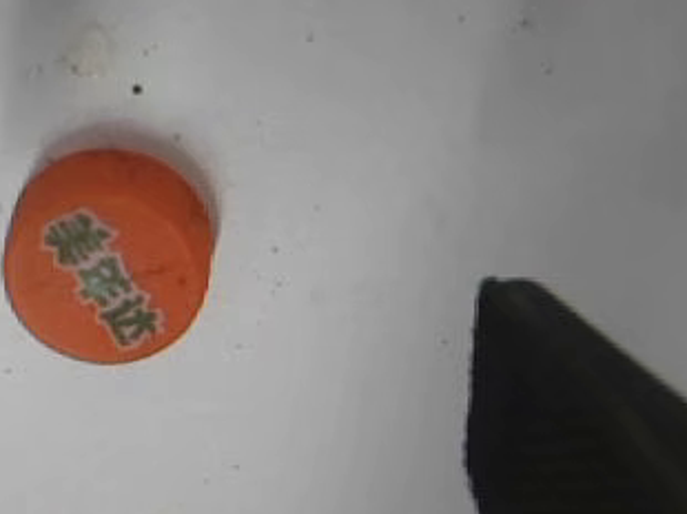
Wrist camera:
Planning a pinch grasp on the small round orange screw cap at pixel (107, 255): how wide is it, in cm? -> ~2.6 cm.
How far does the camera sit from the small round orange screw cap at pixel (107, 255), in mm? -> ~140 mm.
